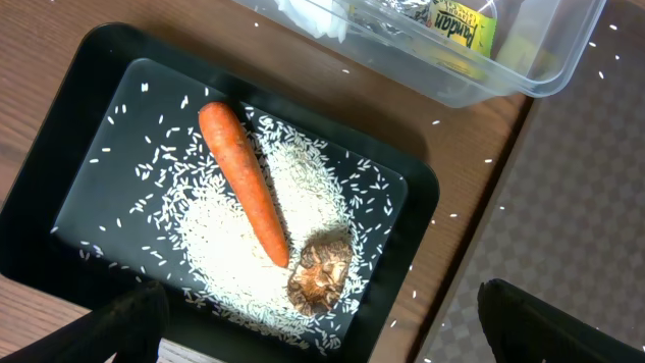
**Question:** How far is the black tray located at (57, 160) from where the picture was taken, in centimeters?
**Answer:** Roughly 24.0 cm

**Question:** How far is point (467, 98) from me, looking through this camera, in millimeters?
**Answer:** Roughly 263 mm

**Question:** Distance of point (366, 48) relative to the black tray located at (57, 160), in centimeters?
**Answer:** Roughly 24.3 cm

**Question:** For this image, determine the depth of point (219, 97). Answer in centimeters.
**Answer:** Roughly 26.4 cm

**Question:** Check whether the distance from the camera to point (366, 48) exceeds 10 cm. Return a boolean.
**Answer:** True

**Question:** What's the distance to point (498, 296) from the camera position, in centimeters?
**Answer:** Roughly 8.7 cm

